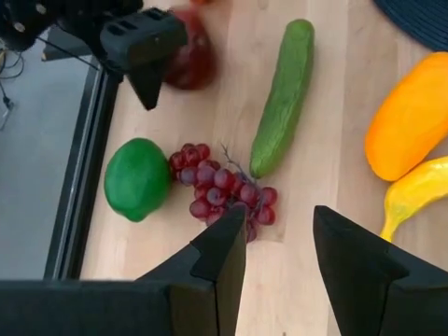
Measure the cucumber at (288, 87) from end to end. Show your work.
Real size ≈ 16.0 cm
Edges: (263, 177), (307, 20)
Size in the image = sqrt((307 - 263)^2 + (177 - 20)^2) = 163 px
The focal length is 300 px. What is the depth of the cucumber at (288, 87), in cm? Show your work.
Depth = focal length * real size / size in the image = 300 * 16.0 / 163 = 29.4 cm
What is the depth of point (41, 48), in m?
1.947
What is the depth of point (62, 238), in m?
0.374
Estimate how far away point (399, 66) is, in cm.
28.6
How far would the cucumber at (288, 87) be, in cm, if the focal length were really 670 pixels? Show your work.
Depth = focal length * real size / size in the image = 670 * 16.0 / 163 = 65.8 cm
